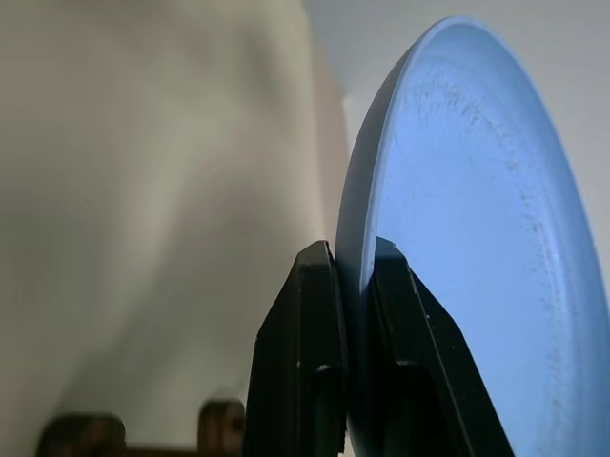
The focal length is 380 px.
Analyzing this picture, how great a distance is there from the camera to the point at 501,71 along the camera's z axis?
16.4cm

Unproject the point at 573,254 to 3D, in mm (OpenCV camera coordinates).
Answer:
(148, 14, 202)

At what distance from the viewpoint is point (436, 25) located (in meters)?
0.119

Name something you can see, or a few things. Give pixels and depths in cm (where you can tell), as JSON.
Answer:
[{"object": "wooden dish rack", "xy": [222, 422]}, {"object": "blue plate", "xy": [477, 247], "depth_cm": 16.1}]

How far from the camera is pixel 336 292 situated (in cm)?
7.0

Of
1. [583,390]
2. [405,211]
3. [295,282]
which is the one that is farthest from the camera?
[583,390]

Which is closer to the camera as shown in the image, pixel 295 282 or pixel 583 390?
pixel 295 282

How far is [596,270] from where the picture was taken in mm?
199

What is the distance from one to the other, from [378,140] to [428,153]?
0.226 feet

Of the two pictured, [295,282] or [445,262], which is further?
[445,262]

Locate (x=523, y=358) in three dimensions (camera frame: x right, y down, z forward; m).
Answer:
(0.105, 0.061, 0.174)

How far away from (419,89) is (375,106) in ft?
0.164

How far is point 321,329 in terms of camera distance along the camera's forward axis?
0.205ft

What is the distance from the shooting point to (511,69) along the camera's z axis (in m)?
0.165

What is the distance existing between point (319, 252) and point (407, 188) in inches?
2.43

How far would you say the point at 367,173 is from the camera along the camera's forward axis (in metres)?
0.077

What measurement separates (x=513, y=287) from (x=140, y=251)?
0.612ft

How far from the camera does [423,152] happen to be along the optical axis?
13.7cm
